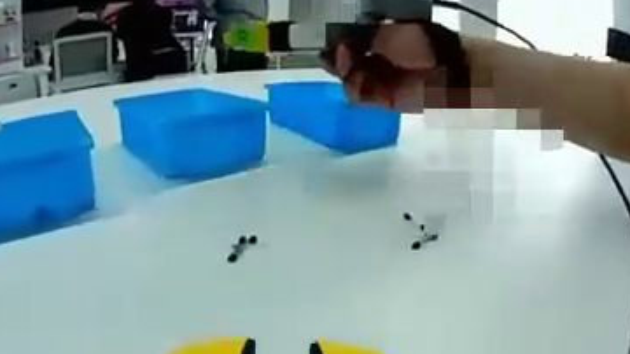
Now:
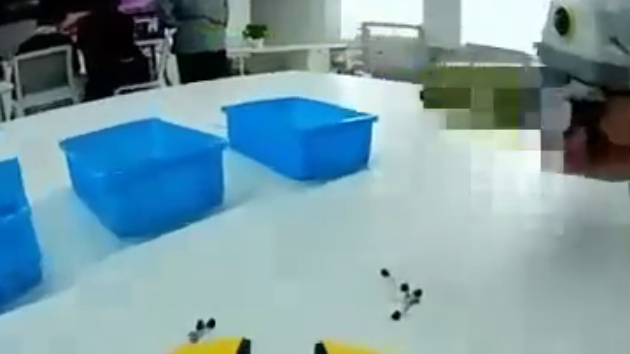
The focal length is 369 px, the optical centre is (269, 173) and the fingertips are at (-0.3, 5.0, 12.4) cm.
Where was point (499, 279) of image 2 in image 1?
[510, 249]
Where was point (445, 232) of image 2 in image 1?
[463, 198]
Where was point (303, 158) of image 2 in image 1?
[337, 131]
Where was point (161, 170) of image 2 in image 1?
[208, 126]
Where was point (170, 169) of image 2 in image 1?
[217, 125]
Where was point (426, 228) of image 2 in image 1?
[446, 194]
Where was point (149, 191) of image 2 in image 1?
[196, 143]
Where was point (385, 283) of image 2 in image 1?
[406, 225]
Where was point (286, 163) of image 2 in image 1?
[321, 134]
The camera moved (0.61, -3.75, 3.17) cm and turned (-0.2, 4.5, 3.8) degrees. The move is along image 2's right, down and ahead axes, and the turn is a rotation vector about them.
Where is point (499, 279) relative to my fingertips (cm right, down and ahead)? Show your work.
In image 1: (510, 249)
Lens distortion: too large to triangulate
Estimated depth ≈ 20.3 cm
Right of the camera ≈ 15.2 cm
Down from the camera ≈ 7.0 cm
Offset = (right, down, depth) − fingertips = (15.2, 7.0, 20.3) − (-0.3, 5.0, 12.4) = (15.5, 2.0, 7.9) cm
Between the fingers? no
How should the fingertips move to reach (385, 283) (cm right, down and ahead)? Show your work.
In image 1: (406, 225)
Lens distortion: small
Without the rotation = (406, 225) rotated by (0.2, -4.5, -3.8) degrees = (377, 214)
Shift in y = 214 − 283 = -69 px
Pixels from centre = 214 − 173 = 41 px
Depth = (focal length × move down − pixels from centre × move ahead) ÷ shift = (369 × (-3.75) − 41 × 3.17) ÷ (-69) = (-1383.75 − 129.97) ÷ (-69) = -1513.72 ÷ (-69) = 21.9 cm
Right of the camera ≈ 7.3 cm
Down from the camera ≈ 6.9 cm
Offset = (right, down, depth) − fingertips = (7.3, 6.9, 21.9) − (-0.3, 5.0, 12.4) = (7.6, 1.9, 9.5) cm
Between the fingers? no
